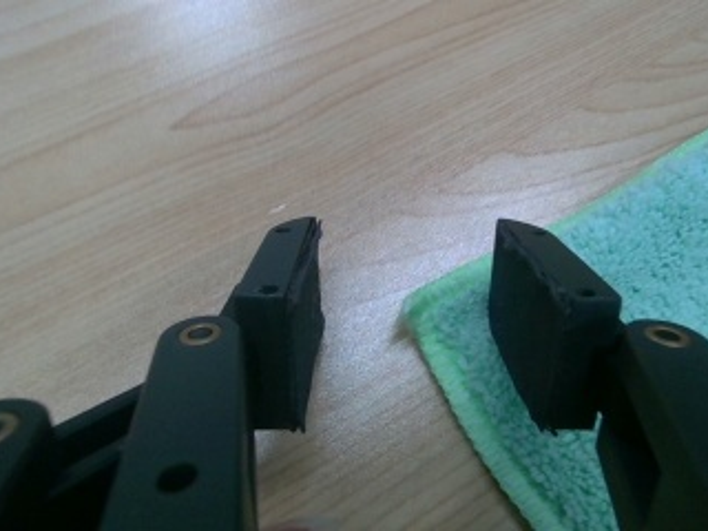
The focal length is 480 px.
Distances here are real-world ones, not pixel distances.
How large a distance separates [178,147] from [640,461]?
0.121 meters

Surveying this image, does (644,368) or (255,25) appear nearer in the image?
(644,368)

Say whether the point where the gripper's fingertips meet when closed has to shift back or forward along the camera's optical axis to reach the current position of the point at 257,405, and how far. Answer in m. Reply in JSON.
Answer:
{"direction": "back", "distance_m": 0.033}

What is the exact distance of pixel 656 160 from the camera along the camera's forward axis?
0.425 feet

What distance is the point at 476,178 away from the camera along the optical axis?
0.412 feet

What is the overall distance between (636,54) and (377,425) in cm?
13.8

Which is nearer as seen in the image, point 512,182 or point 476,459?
point 476,459

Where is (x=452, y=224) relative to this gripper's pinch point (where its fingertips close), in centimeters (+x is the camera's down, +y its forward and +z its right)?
(-1.2, 0.9, 1.0)

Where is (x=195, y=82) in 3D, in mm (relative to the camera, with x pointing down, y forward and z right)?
(-51, 137, -44)

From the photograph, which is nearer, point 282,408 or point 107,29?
point 282,408

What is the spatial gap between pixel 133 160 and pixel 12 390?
60 millimetres

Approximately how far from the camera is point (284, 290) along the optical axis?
0.244 feet

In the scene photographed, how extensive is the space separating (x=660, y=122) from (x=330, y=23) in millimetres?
102

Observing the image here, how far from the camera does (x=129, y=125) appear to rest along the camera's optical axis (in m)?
0.130

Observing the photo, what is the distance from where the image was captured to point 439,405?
0.334ft

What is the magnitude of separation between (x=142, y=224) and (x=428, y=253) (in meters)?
0.069

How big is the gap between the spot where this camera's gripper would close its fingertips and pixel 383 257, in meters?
0.010

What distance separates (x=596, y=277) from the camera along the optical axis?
73 mm

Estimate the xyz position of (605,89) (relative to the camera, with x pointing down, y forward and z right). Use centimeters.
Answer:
(-5.3, 13.9, 7.5)

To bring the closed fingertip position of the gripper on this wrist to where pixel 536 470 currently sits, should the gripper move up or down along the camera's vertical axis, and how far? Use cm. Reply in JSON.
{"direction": "down", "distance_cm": 3.9}

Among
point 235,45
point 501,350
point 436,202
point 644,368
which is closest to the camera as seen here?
point 644,368

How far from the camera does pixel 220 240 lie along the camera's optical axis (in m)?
0.117

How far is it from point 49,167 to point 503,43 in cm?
13.3

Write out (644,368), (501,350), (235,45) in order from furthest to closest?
1. (235,45)
2. (501,350)
3. (644,368)

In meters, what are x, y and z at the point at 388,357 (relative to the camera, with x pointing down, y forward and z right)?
(0.020, 0.106, 0.008)

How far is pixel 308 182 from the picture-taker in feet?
0.407

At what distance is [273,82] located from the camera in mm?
137
